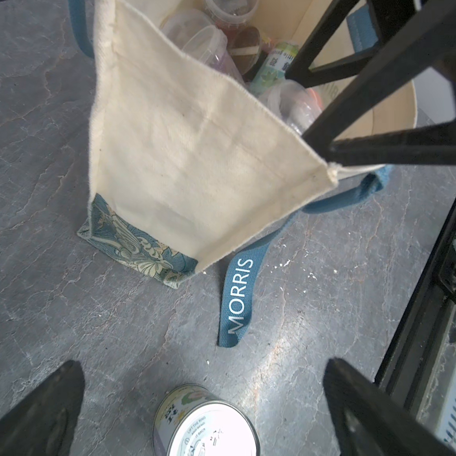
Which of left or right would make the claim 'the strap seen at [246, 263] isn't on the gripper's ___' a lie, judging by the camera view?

Right.

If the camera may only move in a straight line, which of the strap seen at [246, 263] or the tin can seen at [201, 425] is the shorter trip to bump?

The tin can.

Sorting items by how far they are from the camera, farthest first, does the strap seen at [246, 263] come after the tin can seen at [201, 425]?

No.

